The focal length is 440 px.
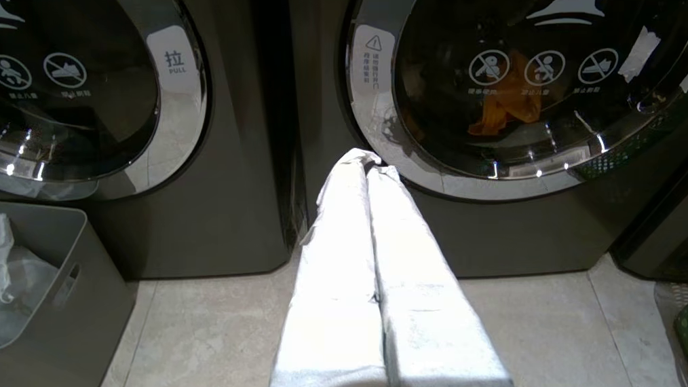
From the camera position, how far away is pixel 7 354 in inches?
25.04

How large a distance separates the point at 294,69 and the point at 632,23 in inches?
17.92

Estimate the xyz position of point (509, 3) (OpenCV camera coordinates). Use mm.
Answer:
(206, -237, 566)

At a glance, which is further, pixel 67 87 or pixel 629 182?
pixel 629 182

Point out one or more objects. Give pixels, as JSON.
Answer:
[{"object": "glass", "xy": [504, 108]}]

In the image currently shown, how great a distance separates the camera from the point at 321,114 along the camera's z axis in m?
0.686

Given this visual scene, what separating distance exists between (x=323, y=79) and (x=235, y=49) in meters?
0.130

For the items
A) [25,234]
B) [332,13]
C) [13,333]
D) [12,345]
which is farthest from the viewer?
[25,234]

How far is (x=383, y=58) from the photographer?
606 millimetres

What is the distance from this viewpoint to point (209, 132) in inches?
28.11

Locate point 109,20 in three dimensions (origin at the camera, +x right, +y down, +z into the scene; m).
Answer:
(-0.300, -0.222, 0.557)

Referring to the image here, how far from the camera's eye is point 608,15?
58.3cm

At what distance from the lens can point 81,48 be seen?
22.96 inches

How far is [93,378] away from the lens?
84.1 cm

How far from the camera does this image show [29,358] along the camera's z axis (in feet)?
2.205

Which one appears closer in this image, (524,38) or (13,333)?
(524,38)

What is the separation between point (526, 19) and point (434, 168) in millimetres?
265

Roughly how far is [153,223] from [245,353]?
1.089ft
